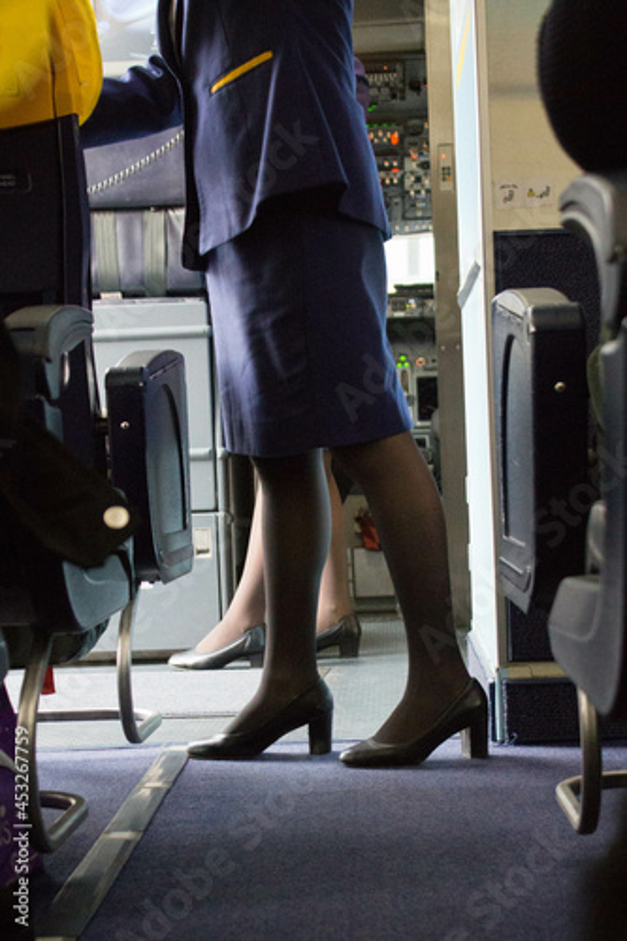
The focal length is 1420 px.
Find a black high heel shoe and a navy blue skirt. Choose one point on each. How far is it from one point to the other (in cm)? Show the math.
Black high heel shoe: at (443, 729), depth ≈ 213.0 cm
Navy blue skirt: at (304, 334), depth ≈ 211.3 cm
Gap in the image plane ≈ 62.6 cm
Depth gap = 213.0 - 211.3 = 1.7 cm
Distance = sqrt(gap in the image plane^2 + depth gap^2) = sqrt(62.6^2 + 1.7^2) = 62.6 cm
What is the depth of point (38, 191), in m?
2.003
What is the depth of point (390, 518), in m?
2.161
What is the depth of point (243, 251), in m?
2.149
